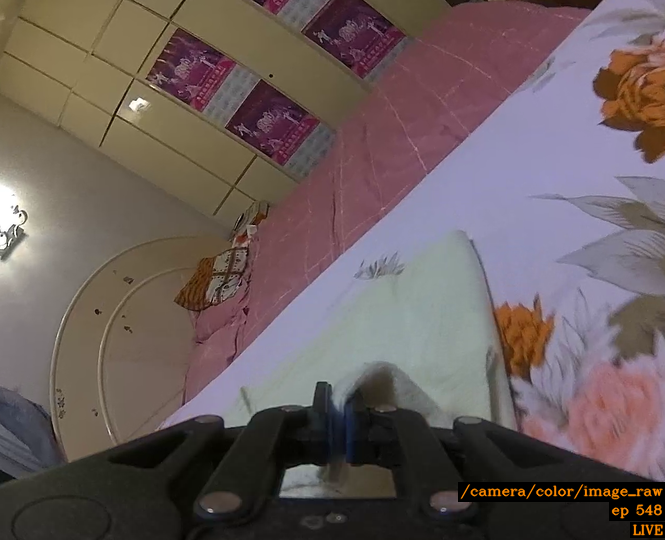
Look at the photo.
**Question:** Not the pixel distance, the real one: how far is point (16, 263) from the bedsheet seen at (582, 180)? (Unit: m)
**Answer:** About 1.916 m

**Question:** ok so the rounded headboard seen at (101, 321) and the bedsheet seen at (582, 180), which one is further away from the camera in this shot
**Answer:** The rounded headboard

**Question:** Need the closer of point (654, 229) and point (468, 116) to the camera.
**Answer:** Point (654, 229)

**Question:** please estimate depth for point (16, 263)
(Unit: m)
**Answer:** About 1.307 m

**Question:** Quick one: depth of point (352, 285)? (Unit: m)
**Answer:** About 0.330 m

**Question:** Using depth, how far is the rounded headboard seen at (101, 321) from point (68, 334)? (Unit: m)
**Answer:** About 0.181 m

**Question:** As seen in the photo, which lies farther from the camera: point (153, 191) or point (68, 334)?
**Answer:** Point (153, 191)

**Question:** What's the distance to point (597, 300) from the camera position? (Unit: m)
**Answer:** About 0.157 m

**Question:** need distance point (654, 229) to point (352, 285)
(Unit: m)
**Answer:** About 0.238 m

